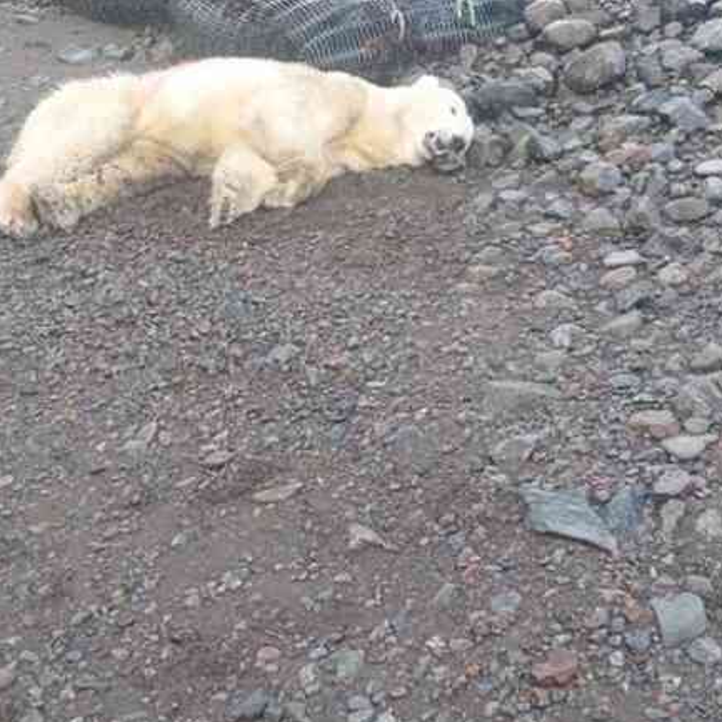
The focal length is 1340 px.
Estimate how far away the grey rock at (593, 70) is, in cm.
698.8
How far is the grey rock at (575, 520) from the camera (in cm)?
417.2
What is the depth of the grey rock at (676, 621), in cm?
378.3
